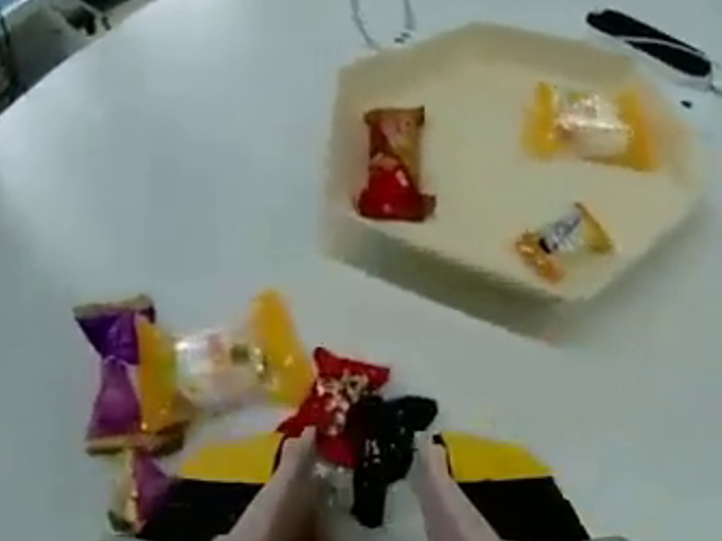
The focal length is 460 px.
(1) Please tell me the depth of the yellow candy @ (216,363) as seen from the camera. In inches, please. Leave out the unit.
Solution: 7.0
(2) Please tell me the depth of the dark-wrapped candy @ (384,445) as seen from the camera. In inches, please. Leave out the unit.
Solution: 6.1
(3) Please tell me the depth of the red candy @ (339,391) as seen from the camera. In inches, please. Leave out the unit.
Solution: 6.7
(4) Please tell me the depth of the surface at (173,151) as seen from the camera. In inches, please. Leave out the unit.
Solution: 11.8
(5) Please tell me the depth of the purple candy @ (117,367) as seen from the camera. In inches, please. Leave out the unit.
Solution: 7.0
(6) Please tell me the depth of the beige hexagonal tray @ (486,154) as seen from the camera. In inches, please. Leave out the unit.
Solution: 9.4
